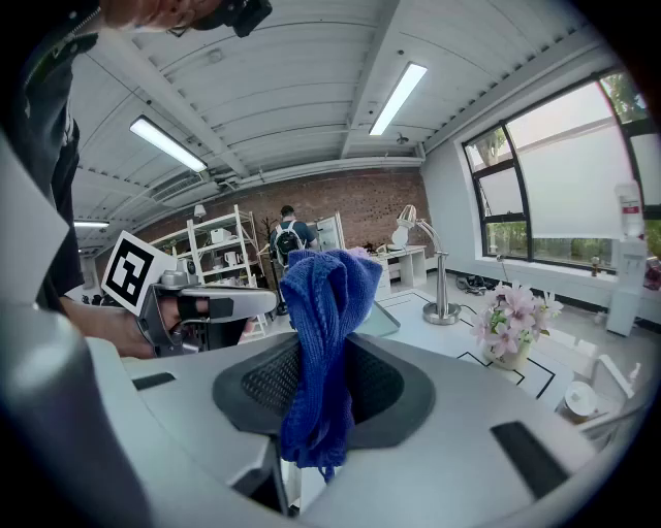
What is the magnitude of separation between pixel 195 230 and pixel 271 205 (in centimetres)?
154.8

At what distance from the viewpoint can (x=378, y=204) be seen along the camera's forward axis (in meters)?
3.143

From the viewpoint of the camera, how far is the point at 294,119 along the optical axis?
172.4 cm

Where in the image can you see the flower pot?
[506,358]

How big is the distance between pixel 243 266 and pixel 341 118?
2.807 meters

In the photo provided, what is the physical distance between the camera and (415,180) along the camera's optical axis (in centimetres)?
316.8

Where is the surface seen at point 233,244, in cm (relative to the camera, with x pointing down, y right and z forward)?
(-32.3, -191.6, 287.3)

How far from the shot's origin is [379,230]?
3195 mm

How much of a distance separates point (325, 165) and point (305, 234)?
156.6cm

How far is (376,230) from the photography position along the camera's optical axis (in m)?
3.189

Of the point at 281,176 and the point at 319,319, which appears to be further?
the point at 281,176

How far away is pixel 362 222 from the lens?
314.9 centimetres

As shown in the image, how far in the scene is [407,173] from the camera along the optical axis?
3.137m

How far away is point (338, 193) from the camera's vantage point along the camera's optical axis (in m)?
3.051

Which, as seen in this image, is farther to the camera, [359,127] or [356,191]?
[356,191]

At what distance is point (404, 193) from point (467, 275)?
7.257 feet

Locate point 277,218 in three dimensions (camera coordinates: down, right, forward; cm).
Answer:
(-85.9, -103.2, 299.2)

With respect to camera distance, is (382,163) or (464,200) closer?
(464,200)
